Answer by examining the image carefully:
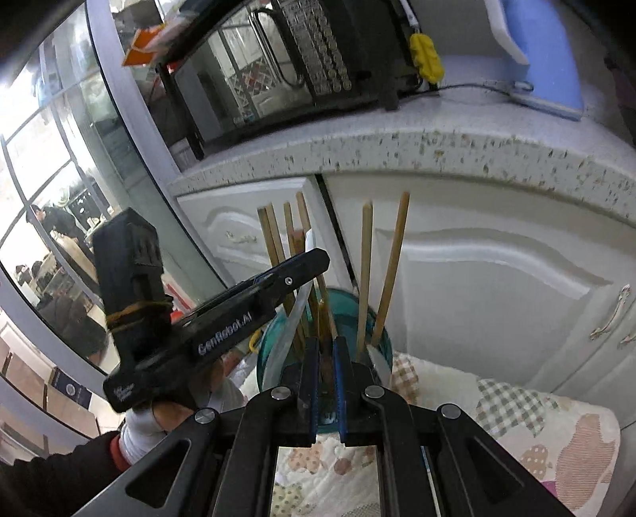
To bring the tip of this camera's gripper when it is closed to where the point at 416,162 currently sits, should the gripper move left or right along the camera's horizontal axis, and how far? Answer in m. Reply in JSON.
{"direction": "right", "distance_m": 0.082}

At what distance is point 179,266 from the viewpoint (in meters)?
0.64

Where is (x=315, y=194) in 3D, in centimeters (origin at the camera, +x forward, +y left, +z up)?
(29.2, 0.6, 10.9)

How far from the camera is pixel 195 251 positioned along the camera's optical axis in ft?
2.20

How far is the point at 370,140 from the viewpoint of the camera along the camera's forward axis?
19.1 centimetres

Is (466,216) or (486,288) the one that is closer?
(466,216)

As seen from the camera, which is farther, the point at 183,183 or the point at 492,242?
the point at 183,183

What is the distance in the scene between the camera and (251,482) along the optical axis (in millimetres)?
41

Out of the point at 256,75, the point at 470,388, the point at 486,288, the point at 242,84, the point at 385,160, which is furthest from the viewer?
the point at 242,84

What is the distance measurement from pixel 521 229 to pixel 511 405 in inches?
7.74

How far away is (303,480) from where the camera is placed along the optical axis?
0.714 ft

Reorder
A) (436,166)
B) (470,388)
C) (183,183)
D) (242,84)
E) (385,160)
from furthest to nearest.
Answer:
(183,183)
(242,84)
(470,388)
(385,160)
(436,166)

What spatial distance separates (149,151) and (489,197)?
0.71m

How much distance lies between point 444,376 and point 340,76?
402 millimetres

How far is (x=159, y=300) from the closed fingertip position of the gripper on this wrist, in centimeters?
10.9

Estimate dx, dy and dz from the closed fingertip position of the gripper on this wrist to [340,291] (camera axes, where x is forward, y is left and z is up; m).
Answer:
(0.087, -0.017, 0.028)

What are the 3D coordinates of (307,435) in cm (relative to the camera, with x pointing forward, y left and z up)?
(6.4, 0.4, -4.7)

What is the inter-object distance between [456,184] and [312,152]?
0.15m

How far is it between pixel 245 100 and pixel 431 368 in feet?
1.69

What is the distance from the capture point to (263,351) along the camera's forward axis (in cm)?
21.4

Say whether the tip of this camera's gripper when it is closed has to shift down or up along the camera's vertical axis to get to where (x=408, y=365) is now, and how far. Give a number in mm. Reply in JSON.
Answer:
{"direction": "down", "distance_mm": 69}

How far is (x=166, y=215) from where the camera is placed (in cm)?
56.5

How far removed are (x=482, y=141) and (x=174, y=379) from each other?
0.818 ft

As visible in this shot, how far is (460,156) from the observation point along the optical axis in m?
0.15

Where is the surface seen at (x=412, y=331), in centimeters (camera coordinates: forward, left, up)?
(41.2, -16.5, -8.8)

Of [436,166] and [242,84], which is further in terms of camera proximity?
[242,84]

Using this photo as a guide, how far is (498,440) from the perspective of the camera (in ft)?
0.57
